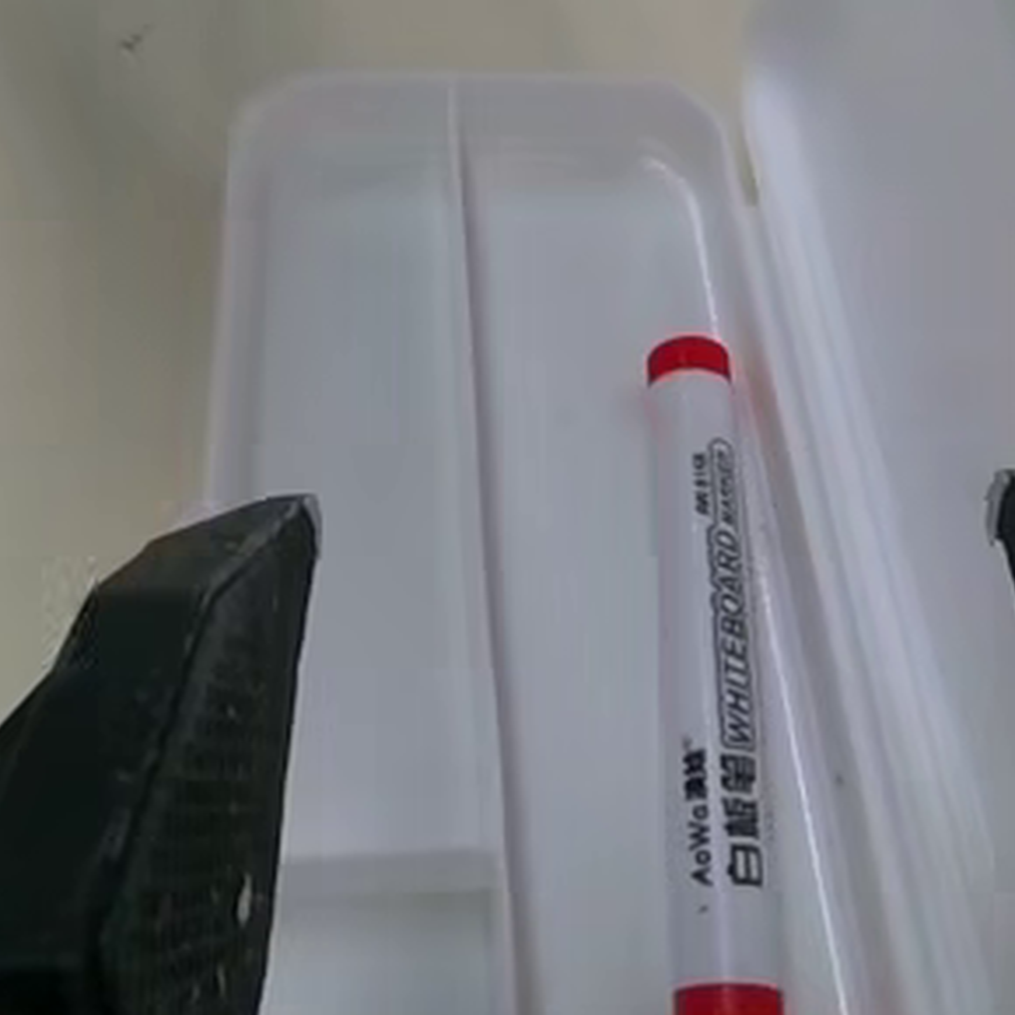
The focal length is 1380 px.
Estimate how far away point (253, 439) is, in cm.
20.6
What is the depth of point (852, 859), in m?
0.17
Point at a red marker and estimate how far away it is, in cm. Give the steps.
Pixel: (712, 701)
Edge pixels: (669, 784), (763, 780)
Apparent size = √((763 - 669)² + (784 - 780)²) = 94 px
Physical size ≈ 1.2 cm
Distance from the camera = focal length × physical size / apparent size = 1380 × 1.2 / 94 = 17.6 cm
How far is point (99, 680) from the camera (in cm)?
7.0
